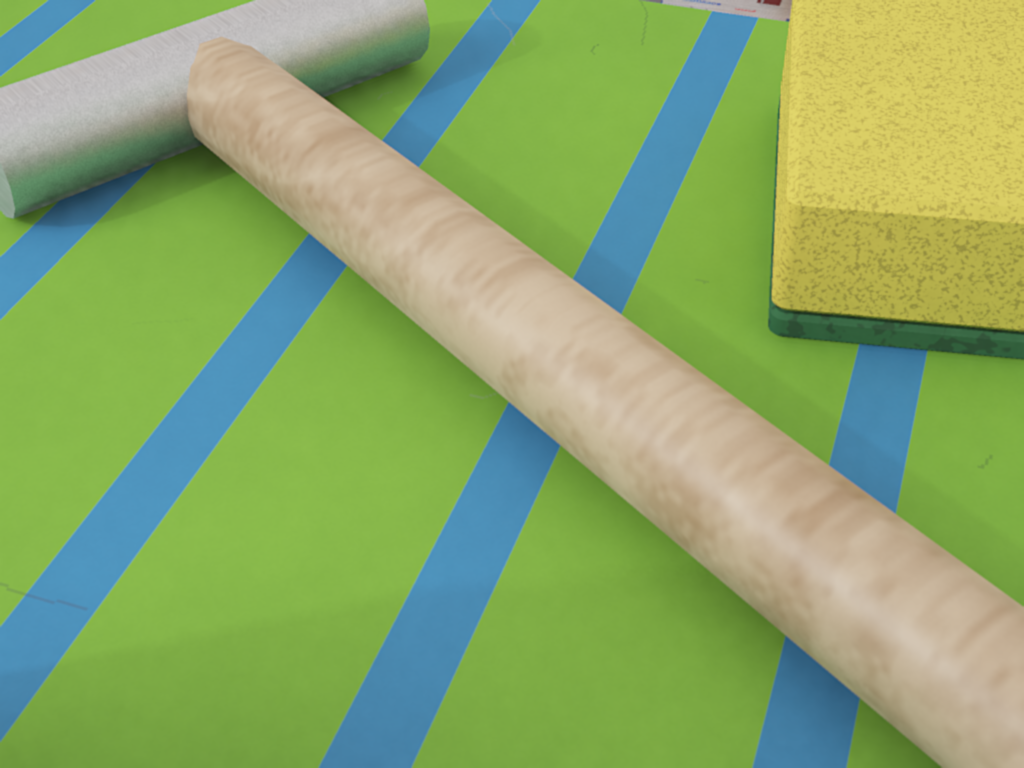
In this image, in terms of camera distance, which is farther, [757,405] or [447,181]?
[447,181]

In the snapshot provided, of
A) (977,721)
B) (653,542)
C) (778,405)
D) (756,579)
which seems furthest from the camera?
(778,405)

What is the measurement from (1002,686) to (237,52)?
0.21 m

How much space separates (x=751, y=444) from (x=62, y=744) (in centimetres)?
11.3

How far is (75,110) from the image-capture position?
0.959ft

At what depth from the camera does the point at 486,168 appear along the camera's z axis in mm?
314

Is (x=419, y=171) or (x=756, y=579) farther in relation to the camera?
(x=419, y=171)

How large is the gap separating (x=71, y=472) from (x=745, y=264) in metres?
0.14

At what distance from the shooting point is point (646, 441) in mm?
216

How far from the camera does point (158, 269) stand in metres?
0.29

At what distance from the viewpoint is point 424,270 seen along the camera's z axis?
251mm

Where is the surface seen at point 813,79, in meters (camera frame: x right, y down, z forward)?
(0.061, -0.062, 0.275)

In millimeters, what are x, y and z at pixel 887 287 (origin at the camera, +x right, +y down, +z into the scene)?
(70, -18, 254)

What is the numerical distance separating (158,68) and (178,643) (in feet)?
0.47

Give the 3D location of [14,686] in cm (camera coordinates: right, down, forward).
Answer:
(-7.7, 4.7, 20.9)

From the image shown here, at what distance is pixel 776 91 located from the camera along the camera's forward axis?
338mm

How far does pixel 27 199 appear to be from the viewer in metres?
0.29

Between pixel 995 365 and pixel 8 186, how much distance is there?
206mm

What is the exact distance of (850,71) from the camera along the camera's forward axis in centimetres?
27.7

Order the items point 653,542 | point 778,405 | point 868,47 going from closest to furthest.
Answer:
point 653,542
point 778,405
point 868,47

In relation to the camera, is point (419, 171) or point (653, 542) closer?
point (653, 542)

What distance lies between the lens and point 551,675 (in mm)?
209

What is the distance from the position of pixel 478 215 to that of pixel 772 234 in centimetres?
6.9
